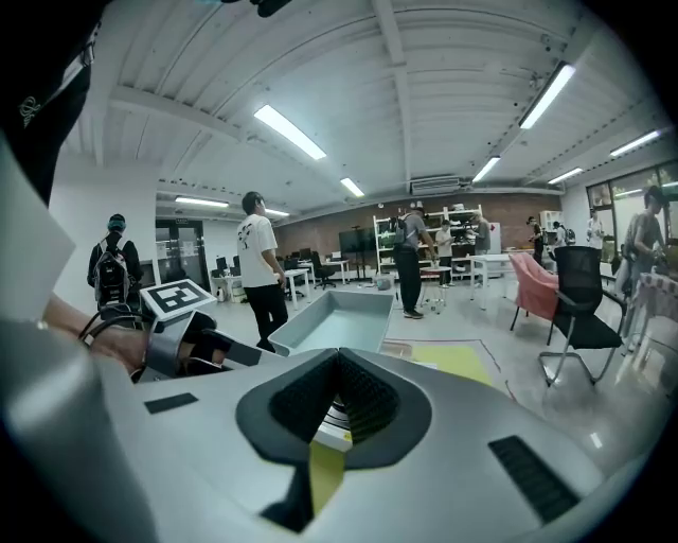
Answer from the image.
<question>Between pixel (x=340, y=205) and pixel (x=306, y=150), what's closest to the camera?</question>
<answer>Pixel (x=306, y=150)</answer>
<question>As seen in the photo, which lies farther from the camera: pixel (x=473, y=164) or pixel (x=390, y=251)?</question>
<answer>Pixel (x=390, y=251)</answer>
<question>What's nearer the camera in this picture, pixel (x=465, y=284) or pixel (x=271, y=164)?</question>
<answer>Pixel (x=271, y=164)</answer>
<question>Please compute the straight-line distance between pixel (x=465, y=284) and pixel (x=189, y=257). A rough figure will do.</question>
<answer>27 ft</answer>
